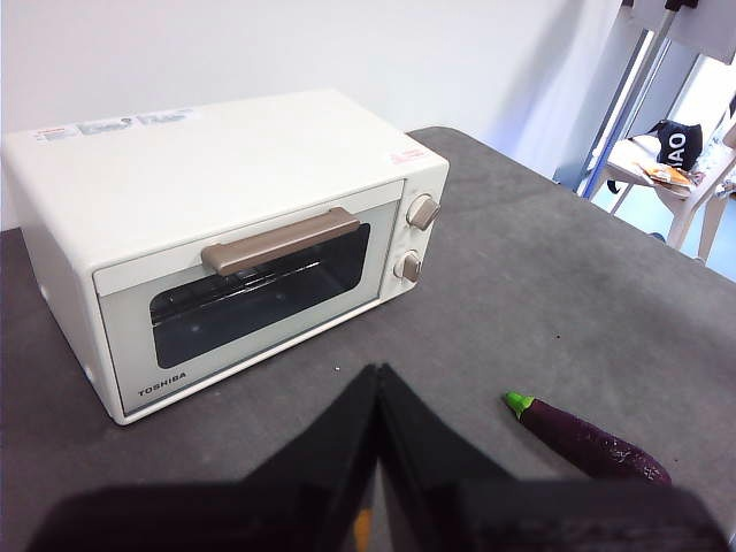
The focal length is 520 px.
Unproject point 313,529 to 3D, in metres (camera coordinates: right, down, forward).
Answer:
(-0.008, 0.031, 0.064)

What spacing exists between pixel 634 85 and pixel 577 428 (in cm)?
97.8

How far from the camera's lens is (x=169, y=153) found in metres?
0.46

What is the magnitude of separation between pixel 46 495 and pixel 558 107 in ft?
4.84

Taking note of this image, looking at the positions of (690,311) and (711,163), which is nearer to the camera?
(690,311)

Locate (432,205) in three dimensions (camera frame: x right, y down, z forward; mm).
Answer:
(59, -75, 545)

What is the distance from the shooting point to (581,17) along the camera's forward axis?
130.3 centimetres

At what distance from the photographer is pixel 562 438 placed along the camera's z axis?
516 millimetres

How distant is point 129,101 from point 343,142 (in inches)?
13.22

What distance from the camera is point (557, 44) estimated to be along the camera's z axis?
1.30 metres

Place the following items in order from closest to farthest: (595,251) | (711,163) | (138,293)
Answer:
1. (138,293)
2. (595,251)
3. (711,163)

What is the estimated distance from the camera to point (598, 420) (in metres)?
0.57

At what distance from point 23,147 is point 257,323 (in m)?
0.24

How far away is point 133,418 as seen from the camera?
45.1 cm

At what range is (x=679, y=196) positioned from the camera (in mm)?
1828

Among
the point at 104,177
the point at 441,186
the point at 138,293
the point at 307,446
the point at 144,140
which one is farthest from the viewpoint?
the point at 441,186

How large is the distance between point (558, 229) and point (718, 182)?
121.4 cm

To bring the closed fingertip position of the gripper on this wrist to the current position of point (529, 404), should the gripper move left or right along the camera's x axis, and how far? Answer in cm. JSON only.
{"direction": "right", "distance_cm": 15.7}

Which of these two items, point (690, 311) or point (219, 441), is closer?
point (219, 441)

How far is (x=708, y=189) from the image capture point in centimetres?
175.5

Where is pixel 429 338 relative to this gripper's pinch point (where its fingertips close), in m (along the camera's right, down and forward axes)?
(0.062, 0.045, 0.503)

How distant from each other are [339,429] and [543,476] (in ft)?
1.56

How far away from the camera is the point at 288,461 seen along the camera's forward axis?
0.08 meters

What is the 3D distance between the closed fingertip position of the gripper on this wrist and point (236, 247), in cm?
29.6

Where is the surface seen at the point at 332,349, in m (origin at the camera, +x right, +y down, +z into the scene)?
(-0.050, 0.082, 0.590)

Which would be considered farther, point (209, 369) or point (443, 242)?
point (443, 242)

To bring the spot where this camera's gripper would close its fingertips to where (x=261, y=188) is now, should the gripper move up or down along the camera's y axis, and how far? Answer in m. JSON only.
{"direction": "up", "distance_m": 0.105}
